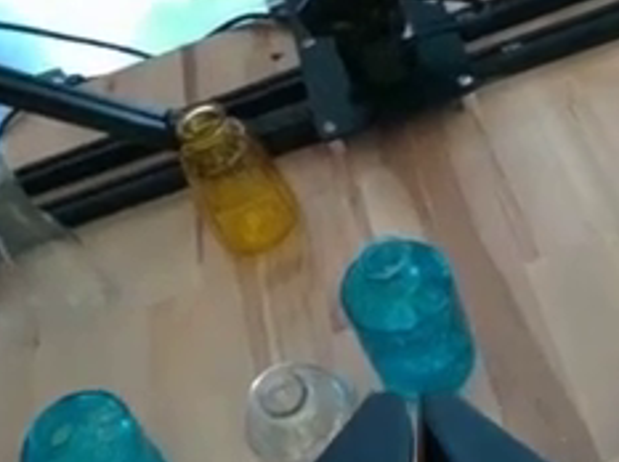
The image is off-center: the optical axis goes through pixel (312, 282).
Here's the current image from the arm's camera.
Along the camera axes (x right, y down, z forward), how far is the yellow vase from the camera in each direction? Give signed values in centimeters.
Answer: -6.1, -6.4, 58.8
